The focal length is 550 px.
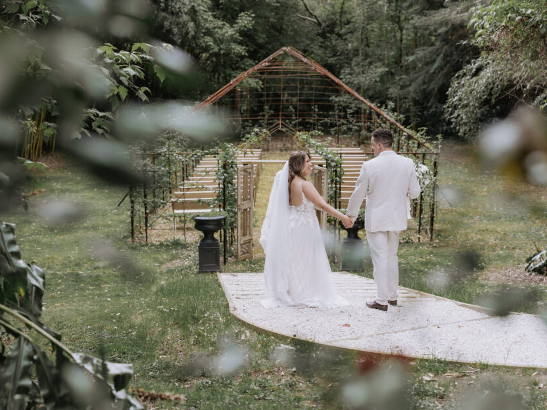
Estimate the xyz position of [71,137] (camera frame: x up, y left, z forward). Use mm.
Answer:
(47, 141, 388)

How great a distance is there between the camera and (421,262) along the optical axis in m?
8.13

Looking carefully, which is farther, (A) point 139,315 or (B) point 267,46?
(A) point 139,315

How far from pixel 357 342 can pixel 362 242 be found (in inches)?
158

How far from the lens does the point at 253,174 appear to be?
28.6 feet

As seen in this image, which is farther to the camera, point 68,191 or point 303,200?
point 303,200

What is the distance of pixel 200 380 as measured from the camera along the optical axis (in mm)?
1458

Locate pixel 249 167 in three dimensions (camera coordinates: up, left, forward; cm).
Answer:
(57, 36, 841)

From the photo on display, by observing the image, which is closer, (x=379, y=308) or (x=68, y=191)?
(x=68, y=191)

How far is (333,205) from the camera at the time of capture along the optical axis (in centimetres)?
936

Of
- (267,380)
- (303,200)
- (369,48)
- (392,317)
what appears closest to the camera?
(267,380)

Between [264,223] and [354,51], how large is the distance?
69.7 feet

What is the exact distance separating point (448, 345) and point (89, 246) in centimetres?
372

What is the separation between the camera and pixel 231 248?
365 inches

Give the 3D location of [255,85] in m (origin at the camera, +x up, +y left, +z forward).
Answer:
(0.48, 0.07, 2.22)

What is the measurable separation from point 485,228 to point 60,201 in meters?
0.42

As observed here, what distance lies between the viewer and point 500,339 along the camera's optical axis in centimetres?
388

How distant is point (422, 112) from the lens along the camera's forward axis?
294cm

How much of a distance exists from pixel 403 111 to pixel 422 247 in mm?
15207

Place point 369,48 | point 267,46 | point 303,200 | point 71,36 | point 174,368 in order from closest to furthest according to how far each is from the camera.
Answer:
point 71,36 → point 174,368 → point 267,46 → point 303,200 → point 369,48

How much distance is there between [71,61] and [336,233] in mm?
9200

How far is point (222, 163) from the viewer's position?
29.2 feet

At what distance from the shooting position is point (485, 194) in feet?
1.23
